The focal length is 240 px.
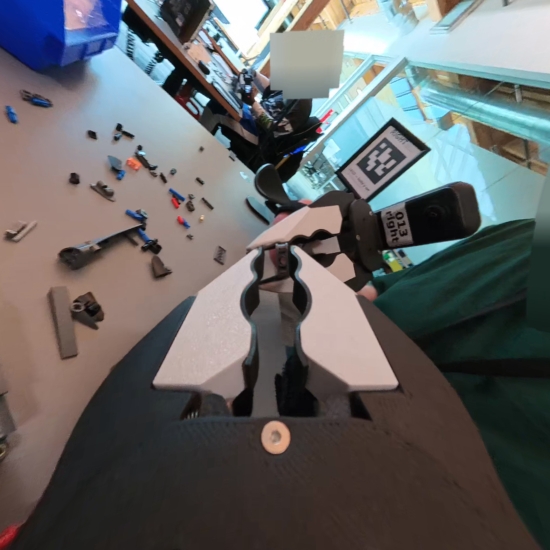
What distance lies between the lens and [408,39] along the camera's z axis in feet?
10.96

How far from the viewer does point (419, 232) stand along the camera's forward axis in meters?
0.21

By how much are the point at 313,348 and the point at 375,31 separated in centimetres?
587.9

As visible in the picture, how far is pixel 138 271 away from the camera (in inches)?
8.89

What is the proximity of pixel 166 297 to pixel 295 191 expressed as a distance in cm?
450.3

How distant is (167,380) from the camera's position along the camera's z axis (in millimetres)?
64

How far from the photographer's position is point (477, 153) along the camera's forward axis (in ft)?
10.43

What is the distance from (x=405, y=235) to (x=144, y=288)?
252 mm

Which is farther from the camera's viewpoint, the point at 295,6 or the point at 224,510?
the point at 295,6

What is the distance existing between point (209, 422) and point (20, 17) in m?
0.42

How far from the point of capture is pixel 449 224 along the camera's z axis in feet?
0.61

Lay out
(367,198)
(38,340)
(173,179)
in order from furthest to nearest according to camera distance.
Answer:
1. (367,198)
2. (173,179)
3. (38,340)

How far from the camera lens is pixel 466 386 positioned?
0.804 feet

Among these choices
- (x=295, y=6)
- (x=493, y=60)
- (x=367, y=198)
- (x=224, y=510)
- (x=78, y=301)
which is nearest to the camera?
(x=224, y=510)

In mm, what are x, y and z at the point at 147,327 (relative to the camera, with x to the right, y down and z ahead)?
(-108, 45, 202)

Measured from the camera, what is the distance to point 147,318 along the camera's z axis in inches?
8.12

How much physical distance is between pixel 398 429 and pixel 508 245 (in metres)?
0.37

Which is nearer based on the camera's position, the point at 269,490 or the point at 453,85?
the point at 269,490

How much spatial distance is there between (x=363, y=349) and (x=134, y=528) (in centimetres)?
6.3

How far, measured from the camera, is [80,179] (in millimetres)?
236

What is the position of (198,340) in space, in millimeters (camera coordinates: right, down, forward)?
(-24, 21, 76)

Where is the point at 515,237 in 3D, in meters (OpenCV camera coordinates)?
(0.313, -0.049, 0.304)

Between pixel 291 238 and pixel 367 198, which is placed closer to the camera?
pixel 291 238
